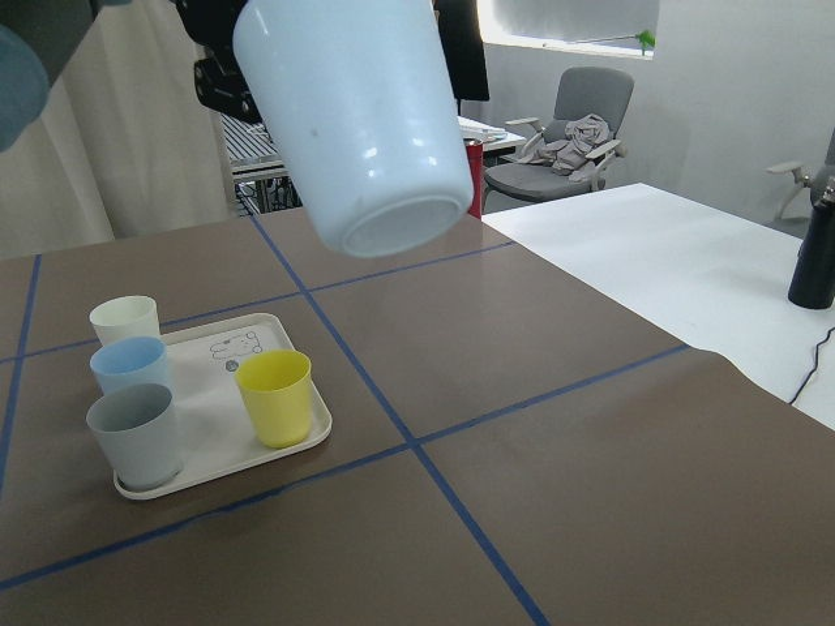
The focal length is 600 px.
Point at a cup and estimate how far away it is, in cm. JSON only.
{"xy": [274, 378], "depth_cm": 64.6}
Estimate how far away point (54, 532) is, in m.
0.551
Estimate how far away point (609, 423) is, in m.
0.660
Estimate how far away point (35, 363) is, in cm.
80.5
